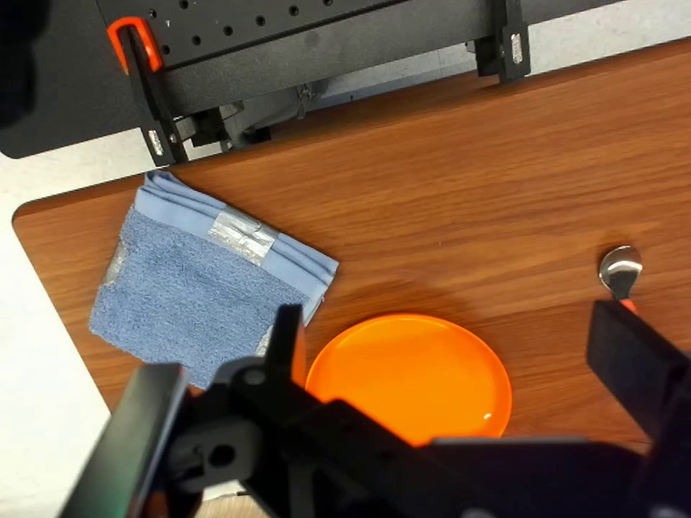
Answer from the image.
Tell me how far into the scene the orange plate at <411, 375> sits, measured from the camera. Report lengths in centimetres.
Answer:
47.9 centimetres
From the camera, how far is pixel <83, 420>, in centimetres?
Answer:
149.8 centimetres
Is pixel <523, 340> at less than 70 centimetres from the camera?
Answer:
yes
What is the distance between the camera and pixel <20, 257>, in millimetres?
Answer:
1312 millimetres
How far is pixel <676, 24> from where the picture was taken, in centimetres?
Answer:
101.0 centimetres
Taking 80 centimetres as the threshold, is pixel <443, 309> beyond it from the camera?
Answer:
no
